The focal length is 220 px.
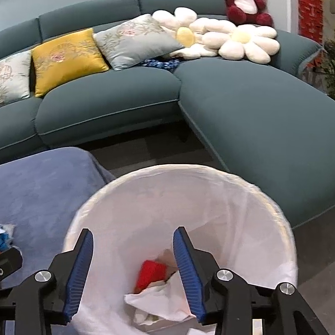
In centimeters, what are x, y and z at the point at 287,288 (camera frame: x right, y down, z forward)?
(5.2, 4.8, 7.0)

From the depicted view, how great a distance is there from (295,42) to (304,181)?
3.628ft

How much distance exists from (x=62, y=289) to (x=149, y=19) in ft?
4.78

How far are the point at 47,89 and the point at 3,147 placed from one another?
40.6 centimetres

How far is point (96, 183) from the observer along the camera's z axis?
427 mm

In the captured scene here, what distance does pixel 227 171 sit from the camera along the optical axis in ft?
2.04

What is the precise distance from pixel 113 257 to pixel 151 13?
1558mm

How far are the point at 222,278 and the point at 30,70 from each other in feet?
4.83

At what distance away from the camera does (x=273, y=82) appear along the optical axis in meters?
0.86

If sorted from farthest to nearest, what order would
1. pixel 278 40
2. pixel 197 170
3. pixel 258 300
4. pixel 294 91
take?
1. pixel 278 40
2. pixel 294 91
3. pixel 197 170
4. pixel 258 300

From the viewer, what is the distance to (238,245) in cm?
30.1

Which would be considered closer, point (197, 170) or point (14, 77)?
point (197, 170)

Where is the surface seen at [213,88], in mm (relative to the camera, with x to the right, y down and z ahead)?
(193, -320, 834)

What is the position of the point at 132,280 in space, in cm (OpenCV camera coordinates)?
(-5.1, 17.6, 30.5)

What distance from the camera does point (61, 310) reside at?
5.7 centimetres

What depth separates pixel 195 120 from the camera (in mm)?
824

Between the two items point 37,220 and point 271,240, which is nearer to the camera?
point 271,240

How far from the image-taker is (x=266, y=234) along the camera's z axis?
244mm

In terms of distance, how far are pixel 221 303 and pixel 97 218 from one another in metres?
0.21

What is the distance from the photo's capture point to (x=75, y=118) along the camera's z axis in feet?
2.89

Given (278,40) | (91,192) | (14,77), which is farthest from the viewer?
(278,40)

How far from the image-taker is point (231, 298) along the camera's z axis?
66 mm
